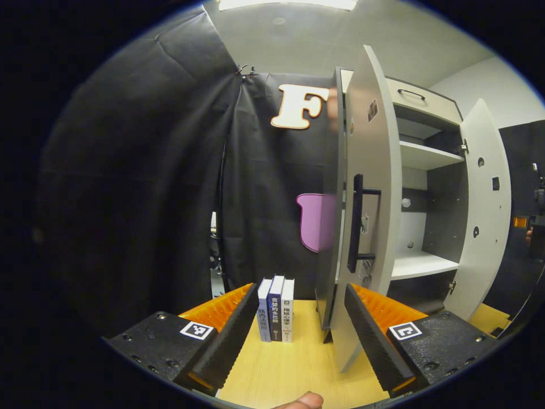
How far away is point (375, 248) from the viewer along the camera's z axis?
0.688 ft

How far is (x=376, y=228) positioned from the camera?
0.214m

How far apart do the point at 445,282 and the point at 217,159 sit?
1.106 metres

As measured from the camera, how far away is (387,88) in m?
0.172

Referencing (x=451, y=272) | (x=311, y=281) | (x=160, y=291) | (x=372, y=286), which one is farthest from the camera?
(x=311, y=281)

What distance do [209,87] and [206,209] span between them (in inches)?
26.07

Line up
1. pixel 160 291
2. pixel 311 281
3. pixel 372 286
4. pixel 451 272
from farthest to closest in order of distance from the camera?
1. pixel 311 281
2. pixel 160 291
3. pixel 451 272
4. pixel 372 286

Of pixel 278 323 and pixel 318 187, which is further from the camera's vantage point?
pixel 318 187

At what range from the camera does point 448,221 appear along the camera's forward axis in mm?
455

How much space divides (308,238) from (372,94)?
2.229ft

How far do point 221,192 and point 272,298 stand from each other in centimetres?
52.0

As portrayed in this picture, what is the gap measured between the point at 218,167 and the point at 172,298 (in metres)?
0.694

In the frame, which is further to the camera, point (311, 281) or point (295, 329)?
point (311, 281)

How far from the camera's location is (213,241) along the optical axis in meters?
0.751

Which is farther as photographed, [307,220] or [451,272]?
[307,220]

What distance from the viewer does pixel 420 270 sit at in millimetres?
401

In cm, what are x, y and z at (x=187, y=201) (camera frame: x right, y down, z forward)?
(-34.4, -1.2, 67.1)

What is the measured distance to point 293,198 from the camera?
30.91 inches

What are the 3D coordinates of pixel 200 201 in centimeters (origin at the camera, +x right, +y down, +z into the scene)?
(-29.4, -1.5, 70.0)

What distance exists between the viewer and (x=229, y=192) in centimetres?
77.1

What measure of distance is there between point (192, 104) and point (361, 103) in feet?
2.311

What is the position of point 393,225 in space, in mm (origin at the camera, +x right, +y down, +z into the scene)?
(137, 27, 172)

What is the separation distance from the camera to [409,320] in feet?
0.198
